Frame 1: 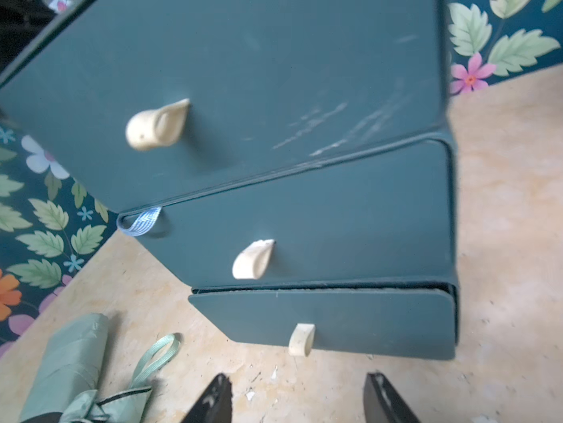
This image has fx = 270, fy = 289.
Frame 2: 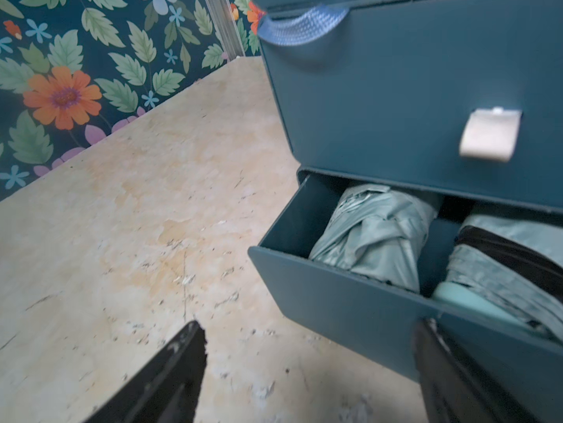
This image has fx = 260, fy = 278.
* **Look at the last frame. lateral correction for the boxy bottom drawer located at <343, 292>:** right
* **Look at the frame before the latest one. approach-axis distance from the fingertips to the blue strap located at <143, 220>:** 7 centimetres
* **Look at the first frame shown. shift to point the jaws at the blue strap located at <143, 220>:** 8 centimetres to the left, 3 centimetres up
